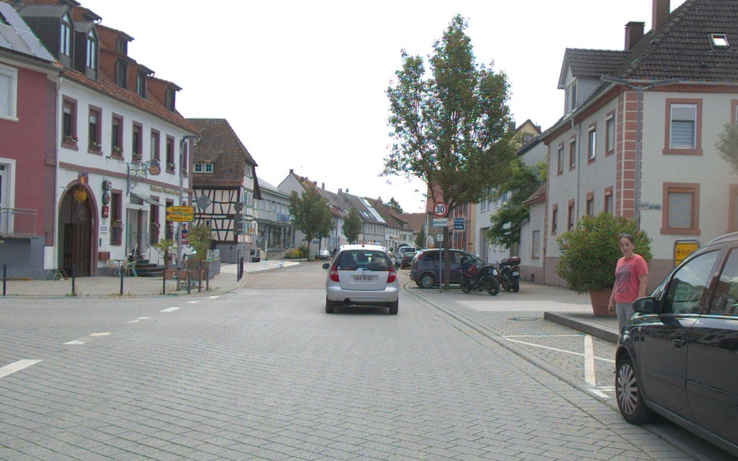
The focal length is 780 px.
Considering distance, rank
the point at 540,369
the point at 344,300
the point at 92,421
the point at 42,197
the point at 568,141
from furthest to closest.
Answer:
1. the point at 568,141
2. the point at 42,197
3. the point at 344,300
4. the point at 540,369
5. the point at 92,421

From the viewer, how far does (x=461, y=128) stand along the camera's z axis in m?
28.4

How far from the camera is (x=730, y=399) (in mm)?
4851

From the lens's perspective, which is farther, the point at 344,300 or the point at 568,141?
the point at 568,141

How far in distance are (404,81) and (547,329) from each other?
1785 centimetres

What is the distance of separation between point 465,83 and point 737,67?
31.7ft

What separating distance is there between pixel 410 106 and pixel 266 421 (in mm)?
23991

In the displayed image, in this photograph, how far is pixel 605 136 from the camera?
29357mm

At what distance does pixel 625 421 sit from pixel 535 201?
36.2 m

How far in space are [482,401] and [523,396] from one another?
0.51 m

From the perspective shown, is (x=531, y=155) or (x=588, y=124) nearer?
(x=588, y=124)

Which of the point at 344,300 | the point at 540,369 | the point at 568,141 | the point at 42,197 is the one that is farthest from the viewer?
the point at 568,141

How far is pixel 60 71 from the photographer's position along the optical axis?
30818mm

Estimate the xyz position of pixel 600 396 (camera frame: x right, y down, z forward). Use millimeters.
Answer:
(2366, 1616, 7881)

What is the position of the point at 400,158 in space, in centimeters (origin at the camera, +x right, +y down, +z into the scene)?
(120, -261, 3002)

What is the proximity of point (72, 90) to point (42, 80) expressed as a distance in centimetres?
225

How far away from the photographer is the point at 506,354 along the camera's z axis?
441 inches

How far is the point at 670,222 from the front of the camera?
2692 centimetres

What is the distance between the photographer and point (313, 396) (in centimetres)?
808

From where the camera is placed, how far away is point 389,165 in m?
30.4

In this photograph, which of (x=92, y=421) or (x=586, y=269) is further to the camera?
(x=586, y=269)

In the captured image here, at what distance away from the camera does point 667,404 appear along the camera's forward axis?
599 centimetres

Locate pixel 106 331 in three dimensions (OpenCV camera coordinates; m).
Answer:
(-4.49, 1.65, 13.68)
